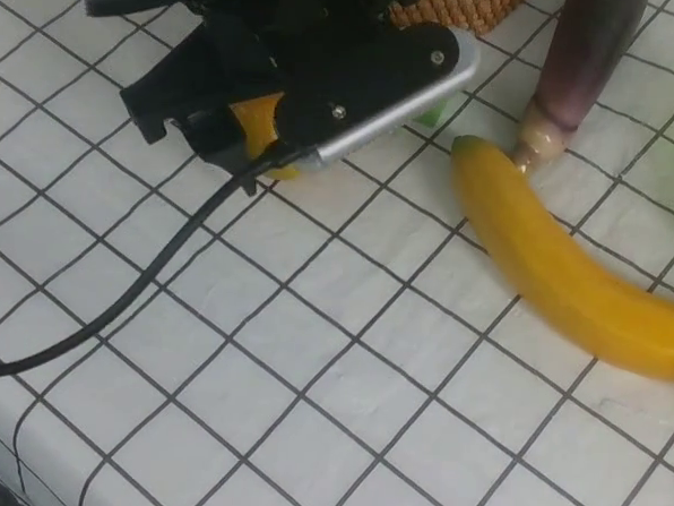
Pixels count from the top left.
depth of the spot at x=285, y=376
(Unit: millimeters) 494 millimeters
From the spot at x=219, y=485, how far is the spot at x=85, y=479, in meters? 0.063 meters
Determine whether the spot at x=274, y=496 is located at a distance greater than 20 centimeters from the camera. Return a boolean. true
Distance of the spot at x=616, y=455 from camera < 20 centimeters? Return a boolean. false
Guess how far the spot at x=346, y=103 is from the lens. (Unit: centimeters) 40.8 centimeters
